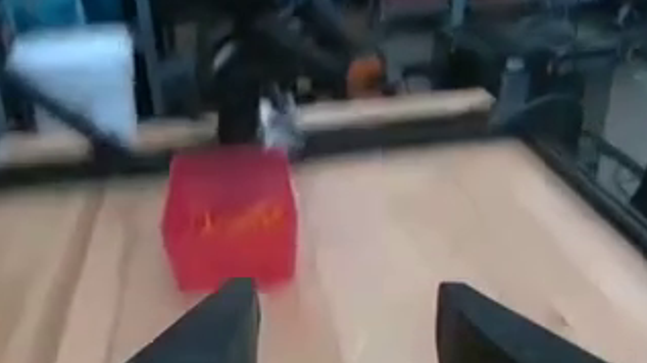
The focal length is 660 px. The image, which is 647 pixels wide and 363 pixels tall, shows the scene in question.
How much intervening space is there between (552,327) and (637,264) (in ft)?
0.446

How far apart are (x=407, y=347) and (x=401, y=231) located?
17.9 cm

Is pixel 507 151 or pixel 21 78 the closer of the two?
pixel 21 78

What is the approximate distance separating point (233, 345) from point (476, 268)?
57.4 cm

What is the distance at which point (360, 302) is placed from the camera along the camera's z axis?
23.23 inches

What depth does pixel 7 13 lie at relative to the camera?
2.384 meters

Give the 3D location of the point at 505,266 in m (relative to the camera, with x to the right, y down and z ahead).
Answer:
(0.170, 0.080, 0.632)

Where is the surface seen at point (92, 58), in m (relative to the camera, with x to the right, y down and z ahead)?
(-0.729, -0.389, 2.054)

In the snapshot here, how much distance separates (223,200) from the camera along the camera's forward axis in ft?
2.413

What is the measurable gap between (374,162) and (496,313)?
2.476 ft

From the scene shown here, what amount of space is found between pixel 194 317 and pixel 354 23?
53.4 cm

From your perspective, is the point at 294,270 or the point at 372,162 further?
the point at 372,162

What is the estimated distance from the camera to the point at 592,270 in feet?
2.035

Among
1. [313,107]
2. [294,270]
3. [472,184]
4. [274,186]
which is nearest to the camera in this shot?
[294,270]

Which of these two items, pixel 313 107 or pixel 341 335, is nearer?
pixel 341 335

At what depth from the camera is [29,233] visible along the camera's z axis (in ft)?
2.354

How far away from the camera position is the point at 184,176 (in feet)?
2.357

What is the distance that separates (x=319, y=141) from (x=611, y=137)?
2.554 m

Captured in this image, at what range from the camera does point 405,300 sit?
1.940ft

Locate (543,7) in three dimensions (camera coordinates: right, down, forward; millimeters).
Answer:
(1197, -951, 3687)

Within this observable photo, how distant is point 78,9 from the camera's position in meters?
2.433

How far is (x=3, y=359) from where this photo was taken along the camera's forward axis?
0.532 metres

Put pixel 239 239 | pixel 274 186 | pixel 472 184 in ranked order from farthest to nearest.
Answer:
pixel 472 184 > pixel 274 186 > pixel 239 239
